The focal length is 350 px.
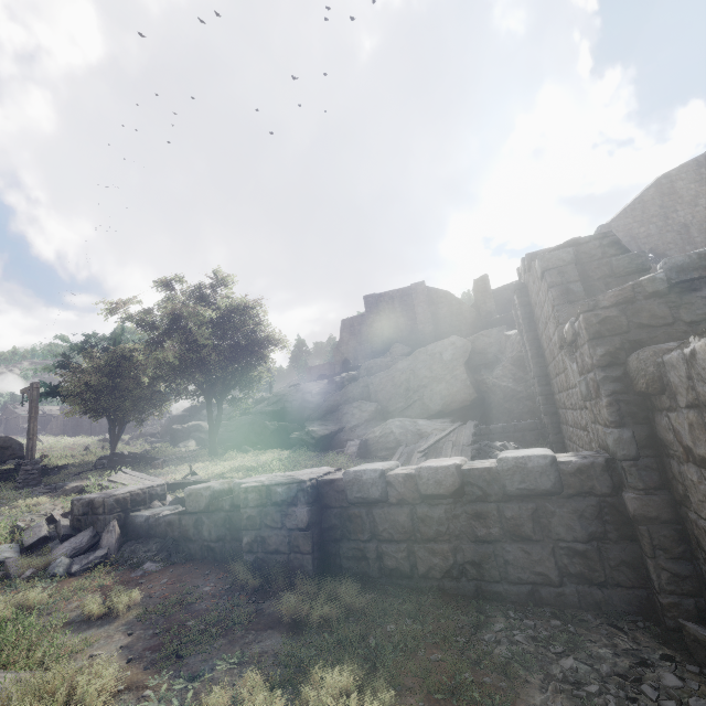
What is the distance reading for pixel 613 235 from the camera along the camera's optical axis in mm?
8125

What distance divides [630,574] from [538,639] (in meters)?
1.35

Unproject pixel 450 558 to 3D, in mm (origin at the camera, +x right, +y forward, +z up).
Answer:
(1294, 4680, -2727)

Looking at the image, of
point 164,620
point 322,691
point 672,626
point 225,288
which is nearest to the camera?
point 322,691

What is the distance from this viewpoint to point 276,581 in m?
5.06

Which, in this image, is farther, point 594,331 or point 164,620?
point 164,620

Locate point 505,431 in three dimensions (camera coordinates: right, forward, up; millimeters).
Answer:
(7554, 17453, -3900)

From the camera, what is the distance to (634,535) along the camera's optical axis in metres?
3.95

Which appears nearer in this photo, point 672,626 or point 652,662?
point 652,662

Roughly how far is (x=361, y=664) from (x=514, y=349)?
20844 mm

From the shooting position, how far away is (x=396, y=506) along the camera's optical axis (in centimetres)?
507

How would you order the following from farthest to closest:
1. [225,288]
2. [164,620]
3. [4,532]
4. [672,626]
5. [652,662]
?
1. [225,288]
2. [4,532]
3. [164,620]
4. [672,626]
5. [652,662]

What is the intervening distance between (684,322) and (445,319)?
2817 centimetres

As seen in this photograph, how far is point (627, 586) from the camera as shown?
3918mm

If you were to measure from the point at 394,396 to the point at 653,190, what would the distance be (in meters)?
26.0

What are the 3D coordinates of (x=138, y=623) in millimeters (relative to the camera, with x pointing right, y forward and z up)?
(-2688, 4422, -3392)

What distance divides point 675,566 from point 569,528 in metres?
0.93

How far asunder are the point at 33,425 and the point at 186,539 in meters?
15.2

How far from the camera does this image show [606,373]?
3977 mm

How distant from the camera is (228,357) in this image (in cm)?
2555

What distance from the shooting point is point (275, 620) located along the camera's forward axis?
14.1 ft

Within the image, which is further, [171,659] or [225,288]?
[225,288]

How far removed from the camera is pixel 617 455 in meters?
3.83
